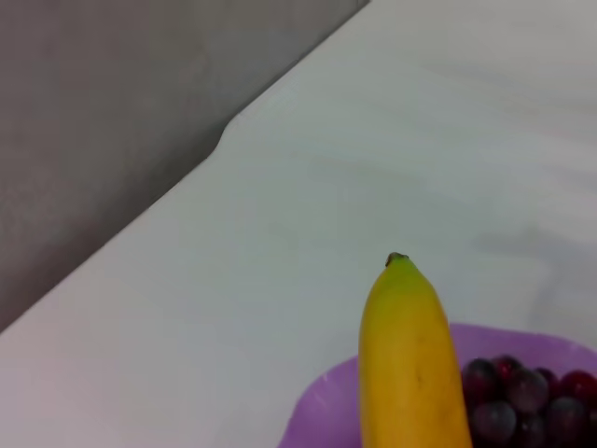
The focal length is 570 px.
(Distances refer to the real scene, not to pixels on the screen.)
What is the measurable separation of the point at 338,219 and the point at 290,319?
0.317ft

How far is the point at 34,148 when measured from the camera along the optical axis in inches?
19.14

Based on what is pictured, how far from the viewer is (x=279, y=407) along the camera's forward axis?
0.369m

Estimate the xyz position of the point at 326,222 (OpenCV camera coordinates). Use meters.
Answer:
(0.028, -0.003, 0.464)

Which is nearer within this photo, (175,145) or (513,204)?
(513,204)

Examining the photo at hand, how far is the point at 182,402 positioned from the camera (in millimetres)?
396

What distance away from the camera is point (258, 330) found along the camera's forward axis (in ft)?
1.360

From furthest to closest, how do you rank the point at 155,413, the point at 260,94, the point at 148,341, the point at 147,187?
the point at 260,94 > the point at 147,187 > the point at 148,341 > the point at 155,413

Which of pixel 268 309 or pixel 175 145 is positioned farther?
pixel 175 145

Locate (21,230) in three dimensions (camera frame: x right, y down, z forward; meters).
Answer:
(-0.238, 0.003, 0.506)

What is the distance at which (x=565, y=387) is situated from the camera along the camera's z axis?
0.271m

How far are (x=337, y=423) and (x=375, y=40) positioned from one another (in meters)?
0.443

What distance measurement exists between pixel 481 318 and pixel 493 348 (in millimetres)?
51

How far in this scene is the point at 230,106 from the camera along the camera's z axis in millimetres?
621

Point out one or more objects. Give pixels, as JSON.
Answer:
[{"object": "banana", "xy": [410, 365]}]

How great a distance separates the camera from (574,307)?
0.349m

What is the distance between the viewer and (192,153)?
1.990 ft

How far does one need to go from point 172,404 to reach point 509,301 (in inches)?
9.34
